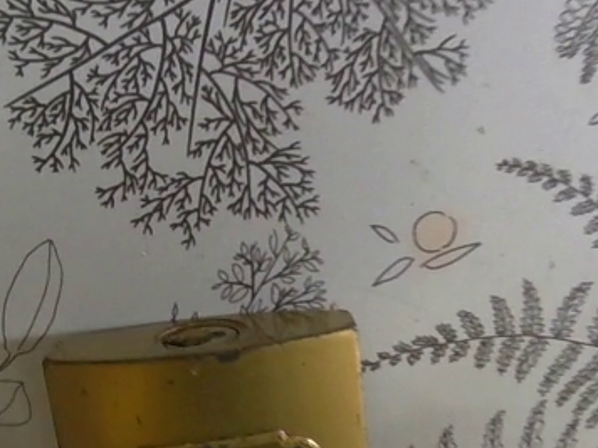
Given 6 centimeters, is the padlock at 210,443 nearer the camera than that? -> no
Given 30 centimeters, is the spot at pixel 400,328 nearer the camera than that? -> yes
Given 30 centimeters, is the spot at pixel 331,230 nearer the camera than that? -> yes
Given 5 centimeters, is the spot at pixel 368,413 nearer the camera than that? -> no
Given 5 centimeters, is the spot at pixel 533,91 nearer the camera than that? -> no
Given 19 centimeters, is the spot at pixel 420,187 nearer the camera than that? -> yes
